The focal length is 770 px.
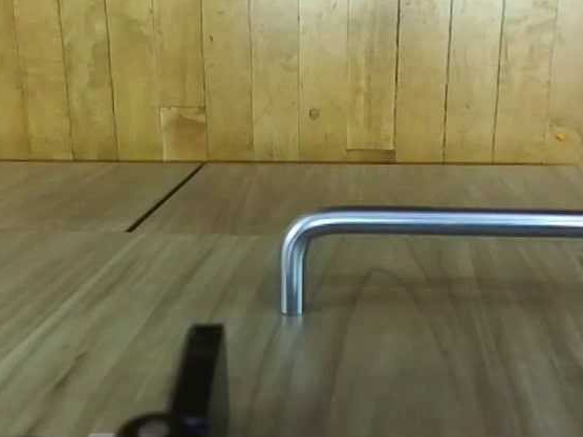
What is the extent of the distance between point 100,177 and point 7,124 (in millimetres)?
241

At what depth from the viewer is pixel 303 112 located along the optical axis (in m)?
0.925

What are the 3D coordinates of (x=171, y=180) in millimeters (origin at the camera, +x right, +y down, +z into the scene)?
(-123, -38, 785)

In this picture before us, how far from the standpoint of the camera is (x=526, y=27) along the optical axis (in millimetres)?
877

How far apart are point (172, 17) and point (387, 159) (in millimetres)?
304

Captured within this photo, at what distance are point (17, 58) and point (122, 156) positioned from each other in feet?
0.562

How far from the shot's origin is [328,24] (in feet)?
2.943

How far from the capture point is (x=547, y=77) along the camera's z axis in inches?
34.95

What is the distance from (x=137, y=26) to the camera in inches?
36.26

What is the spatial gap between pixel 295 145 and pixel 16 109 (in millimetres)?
352

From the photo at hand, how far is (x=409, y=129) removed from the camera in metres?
0.918

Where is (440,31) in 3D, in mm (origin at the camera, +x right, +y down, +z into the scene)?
(170, -211, 887)

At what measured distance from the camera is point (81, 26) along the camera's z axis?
929 mm

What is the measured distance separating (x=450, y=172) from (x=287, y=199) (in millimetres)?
202

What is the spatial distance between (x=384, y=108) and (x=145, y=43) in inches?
11.59

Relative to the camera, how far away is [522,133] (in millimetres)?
905

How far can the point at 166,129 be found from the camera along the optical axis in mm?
949

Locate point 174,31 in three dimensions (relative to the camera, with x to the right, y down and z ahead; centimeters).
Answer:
(-13.8, -21.9, 91.8)
